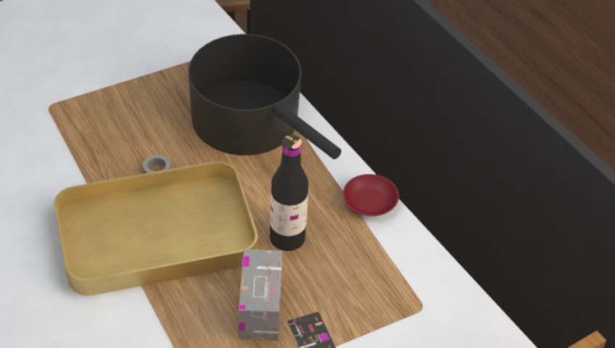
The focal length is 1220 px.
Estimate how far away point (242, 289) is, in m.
1.87
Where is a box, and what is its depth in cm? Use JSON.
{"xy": [260, 294], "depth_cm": 186.8}
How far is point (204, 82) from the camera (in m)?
2.25
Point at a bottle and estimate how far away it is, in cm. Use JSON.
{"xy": [289, 198], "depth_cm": 192.9}
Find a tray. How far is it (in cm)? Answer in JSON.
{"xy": [154, 228], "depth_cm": 204.5}
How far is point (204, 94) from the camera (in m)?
2.27
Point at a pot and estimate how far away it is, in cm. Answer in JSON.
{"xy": [248, 86], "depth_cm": 228.5}
